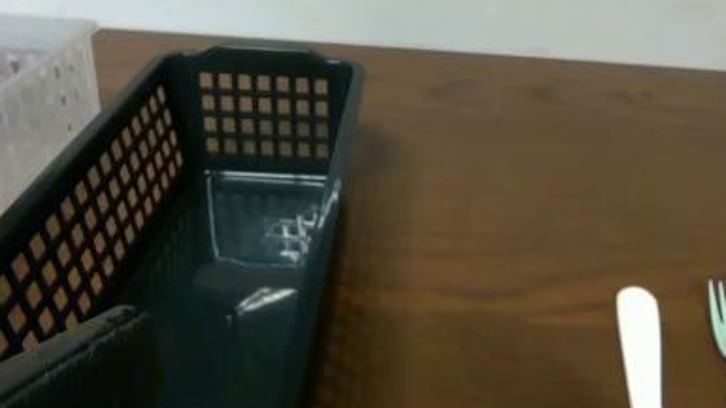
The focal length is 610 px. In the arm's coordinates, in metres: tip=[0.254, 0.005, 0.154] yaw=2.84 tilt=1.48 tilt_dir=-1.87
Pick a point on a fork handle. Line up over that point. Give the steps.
Fork handle: at (643, 380)
Going straight down, the gripper lands: below the picture
Error right in the picture ≈ 0.101 m
Error up in the picture ≈ 0.135 m
Picture right, in the arm's axes = (cos(yaw), sin(yaw)) = (cos(2.84), sin(2.84)) = (-0.955, 0.297)
Picture up, in the arm's axes = (-sin(yaw), cos(yaw)) = (-0.297, -0.955)
Move = error right × picture right + error up × picture up = 0.101 × (-0.955, 0.297) + 0.135 × (-0.297, -0.955) = (-0.137, -0.099) m
Target = tip + move = (0.254, 0.005) + (-0.137, -0.099) = (0.117, -0.094) m
Distance to move = √((-0.137)² + (-0.099)²) = 0.169 m
Lined up before moving (within 0.02 m)? 0.169 ≥ 0.02, so no
